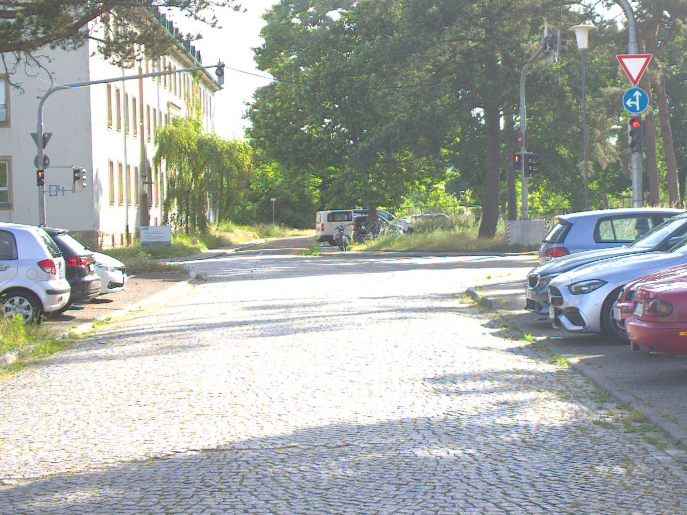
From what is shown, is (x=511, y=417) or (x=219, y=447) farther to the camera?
(x=511, y=417)

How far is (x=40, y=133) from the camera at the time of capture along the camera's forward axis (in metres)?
72.7

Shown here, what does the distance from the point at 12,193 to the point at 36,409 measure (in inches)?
2493

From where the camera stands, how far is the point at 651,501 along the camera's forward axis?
9.01m

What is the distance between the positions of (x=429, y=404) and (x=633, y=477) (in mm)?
3615

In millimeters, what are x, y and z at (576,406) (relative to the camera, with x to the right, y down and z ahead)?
(1839, 1169, 13504)

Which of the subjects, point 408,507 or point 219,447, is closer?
point 408,507

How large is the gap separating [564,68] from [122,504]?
56.7 metres

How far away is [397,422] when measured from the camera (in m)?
12.4

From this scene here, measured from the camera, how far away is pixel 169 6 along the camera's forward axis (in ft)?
138

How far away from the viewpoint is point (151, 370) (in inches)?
662

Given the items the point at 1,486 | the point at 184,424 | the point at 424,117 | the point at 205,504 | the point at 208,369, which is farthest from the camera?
the point at 424,117

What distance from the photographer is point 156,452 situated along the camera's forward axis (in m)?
10.9

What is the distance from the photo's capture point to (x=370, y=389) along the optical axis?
1454 centimetres

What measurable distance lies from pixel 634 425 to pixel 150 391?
440cm

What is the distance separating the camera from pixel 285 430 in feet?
39.4

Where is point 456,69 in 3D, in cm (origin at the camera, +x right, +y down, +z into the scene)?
(440, -731, 6681)

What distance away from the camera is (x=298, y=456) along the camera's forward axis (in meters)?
10.5

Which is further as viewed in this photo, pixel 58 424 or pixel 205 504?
pixel 58 424

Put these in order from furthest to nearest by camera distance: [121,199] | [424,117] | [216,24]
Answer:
[121,199] > [424,117] > [216,24]

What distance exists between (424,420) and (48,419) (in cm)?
291

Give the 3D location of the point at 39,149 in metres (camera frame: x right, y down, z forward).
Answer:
(-12.82, -4.55, 72.69)

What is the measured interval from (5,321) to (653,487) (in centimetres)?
1268
